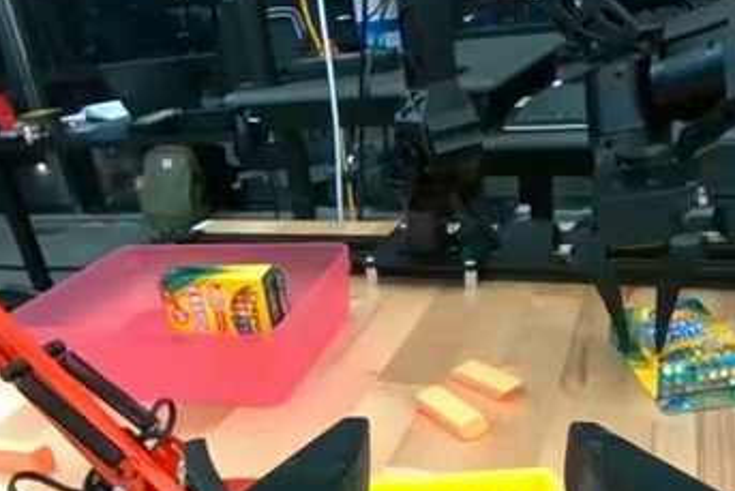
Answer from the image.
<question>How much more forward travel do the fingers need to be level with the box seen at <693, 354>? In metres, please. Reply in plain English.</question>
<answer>The along-axis distance from the fingertips to the box seen at <693, 354> works out to 0.365 m.</answer>
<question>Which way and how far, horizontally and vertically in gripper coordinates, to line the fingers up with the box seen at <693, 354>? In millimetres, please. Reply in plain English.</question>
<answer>Aligning the claw with the box seen at <693, 354> in the gripper's frame takes 198 mm to the right and 132 mm down.</answer>
